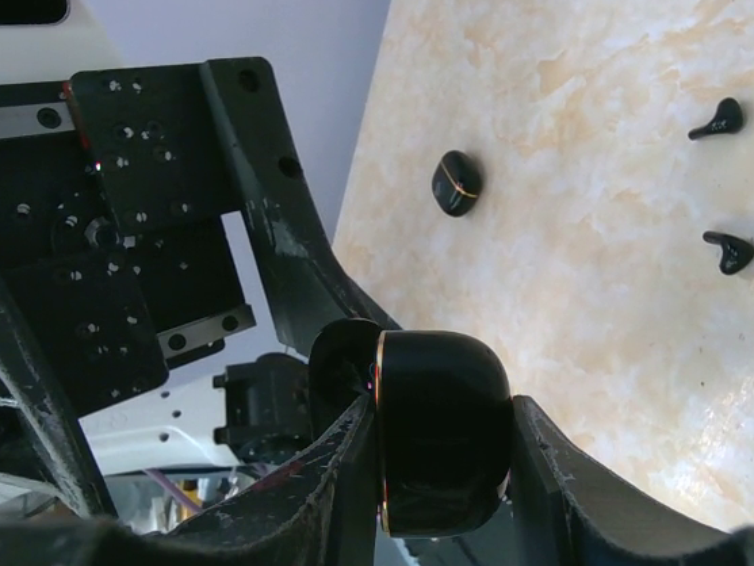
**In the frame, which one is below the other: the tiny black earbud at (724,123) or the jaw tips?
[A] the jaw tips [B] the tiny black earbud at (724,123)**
[A]

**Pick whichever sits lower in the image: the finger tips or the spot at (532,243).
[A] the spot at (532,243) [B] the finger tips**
[B]

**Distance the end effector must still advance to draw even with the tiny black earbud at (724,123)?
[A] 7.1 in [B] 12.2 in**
[A]

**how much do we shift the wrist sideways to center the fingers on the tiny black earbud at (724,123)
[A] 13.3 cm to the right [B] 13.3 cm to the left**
[A]

